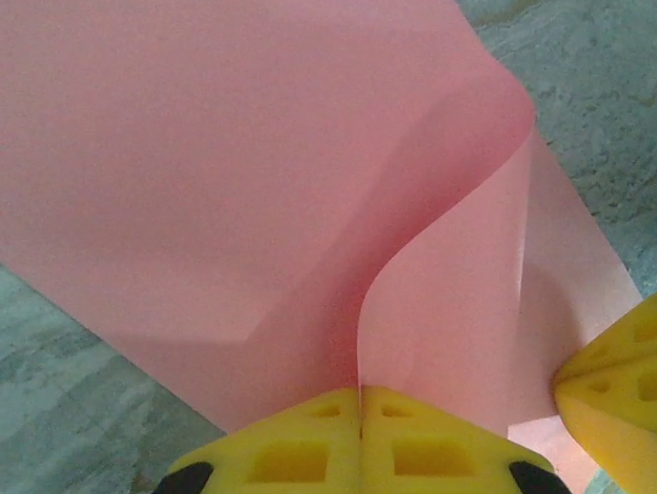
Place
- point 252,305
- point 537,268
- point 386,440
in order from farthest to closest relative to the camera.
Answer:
point 537,268 → point 252,305 → point 386,440

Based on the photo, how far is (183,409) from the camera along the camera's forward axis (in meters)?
0.091

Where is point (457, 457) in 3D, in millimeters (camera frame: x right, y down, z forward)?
(19, 31, 69)

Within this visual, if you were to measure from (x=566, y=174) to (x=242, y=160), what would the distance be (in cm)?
8.0

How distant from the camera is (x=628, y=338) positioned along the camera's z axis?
113 mm

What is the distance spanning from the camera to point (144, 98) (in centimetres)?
8.2

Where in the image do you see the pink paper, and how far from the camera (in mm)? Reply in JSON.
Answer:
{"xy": [201, 127], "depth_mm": 85}

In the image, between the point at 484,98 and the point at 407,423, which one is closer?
the point at 407,423

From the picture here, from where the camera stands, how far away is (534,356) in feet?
0.391

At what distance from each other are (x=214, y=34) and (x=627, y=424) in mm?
110

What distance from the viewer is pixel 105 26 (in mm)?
78

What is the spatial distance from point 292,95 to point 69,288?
0.052 meters

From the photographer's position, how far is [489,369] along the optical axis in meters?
0.113

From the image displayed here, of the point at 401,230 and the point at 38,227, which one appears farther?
the point at 401,230

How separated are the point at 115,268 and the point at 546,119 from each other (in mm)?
99

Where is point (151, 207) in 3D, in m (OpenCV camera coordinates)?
(-0.031, -0.007, 0.085)

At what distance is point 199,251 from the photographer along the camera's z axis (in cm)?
8.8

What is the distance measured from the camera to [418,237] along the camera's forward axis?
0.338 feet
